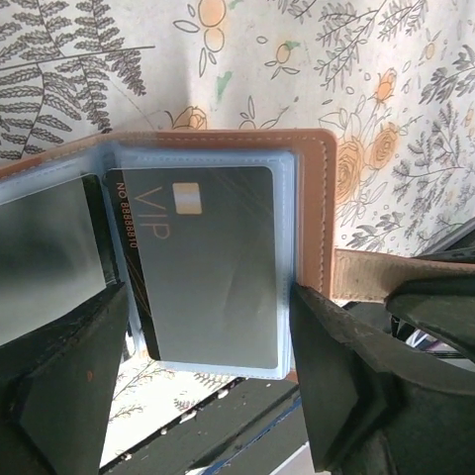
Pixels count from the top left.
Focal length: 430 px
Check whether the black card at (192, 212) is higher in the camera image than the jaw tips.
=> Yes.
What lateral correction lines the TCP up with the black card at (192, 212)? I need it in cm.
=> Left by 0.6 cm.
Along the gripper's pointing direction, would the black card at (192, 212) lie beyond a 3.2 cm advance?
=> No.
